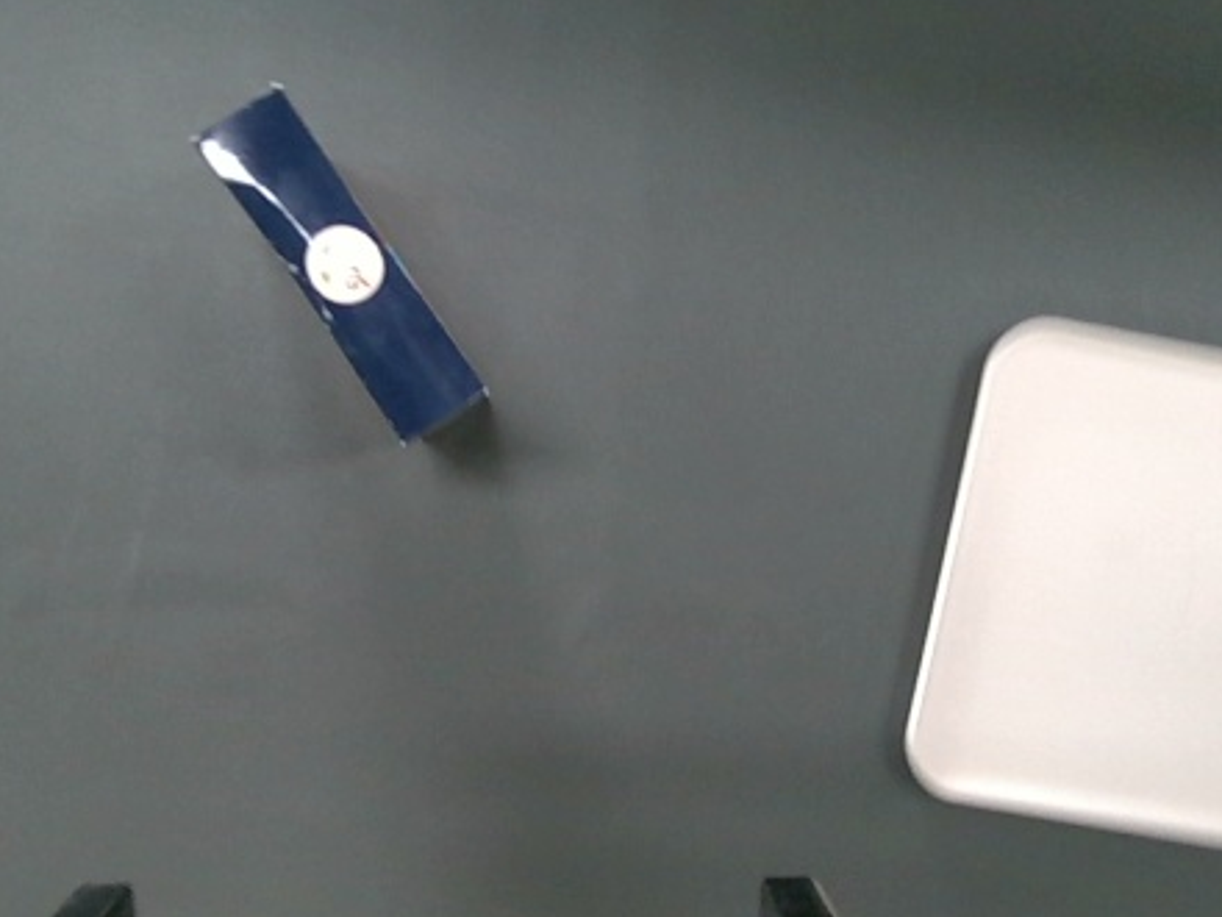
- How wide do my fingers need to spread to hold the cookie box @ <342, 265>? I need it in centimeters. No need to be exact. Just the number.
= 4
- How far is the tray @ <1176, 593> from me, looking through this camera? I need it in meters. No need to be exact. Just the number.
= 0.61
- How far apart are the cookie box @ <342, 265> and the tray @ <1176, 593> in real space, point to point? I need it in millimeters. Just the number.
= 493
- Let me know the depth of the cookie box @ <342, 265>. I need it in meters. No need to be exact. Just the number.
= 0.46
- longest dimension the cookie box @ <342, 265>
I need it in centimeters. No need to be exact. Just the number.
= 16
